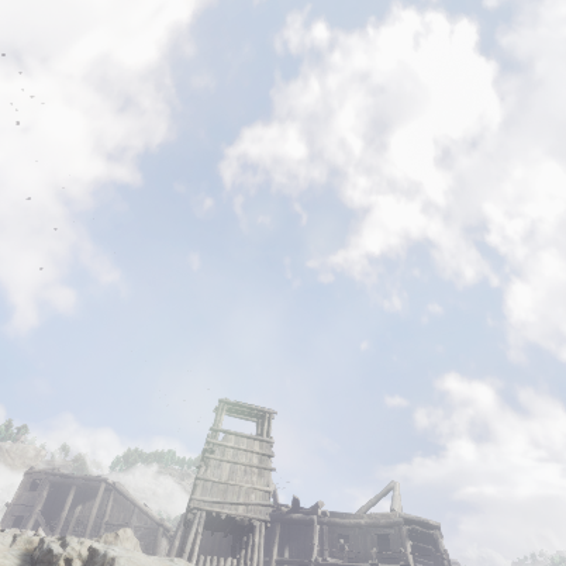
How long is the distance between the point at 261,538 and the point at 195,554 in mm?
2979

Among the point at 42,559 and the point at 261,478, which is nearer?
the point at 42,559

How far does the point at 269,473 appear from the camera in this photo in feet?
73.5

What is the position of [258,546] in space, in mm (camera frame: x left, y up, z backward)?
(1047, -12216, -20181)

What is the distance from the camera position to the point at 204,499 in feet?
67.9

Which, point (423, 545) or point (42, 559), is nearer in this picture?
point (42, 559)

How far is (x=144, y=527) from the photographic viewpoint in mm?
36814

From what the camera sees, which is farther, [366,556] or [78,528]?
[78,528]

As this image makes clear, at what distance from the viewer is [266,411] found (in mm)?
24599

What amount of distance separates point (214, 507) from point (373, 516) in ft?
38.1

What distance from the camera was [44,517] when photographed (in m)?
36.4

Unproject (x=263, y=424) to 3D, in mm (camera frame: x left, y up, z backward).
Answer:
(955, -8092, -24289)

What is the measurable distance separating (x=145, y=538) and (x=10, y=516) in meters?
10.6

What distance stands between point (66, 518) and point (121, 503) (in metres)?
4.36

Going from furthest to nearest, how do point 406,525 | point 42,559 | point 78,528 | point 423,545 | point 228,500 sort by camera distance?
point 78,528
point 423,545
point 406,525
point 228,500
point 42,559

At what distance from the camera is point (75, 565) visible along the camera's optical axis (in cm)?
1213

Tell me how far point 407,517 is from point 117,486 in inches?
990

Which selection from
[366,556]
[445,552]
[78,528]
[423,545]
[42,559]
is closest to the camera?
[42,559]

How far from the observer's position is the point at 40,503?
36.3 metres

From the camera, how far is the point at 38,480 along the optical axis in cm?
3960

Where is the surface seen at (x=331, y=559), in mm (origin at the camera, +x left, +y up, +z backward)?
(-2668, -15277, -24006)

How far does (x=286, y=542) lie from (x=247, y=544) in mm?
5856

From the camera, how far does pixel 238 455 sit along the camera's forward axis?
22568 millimetres
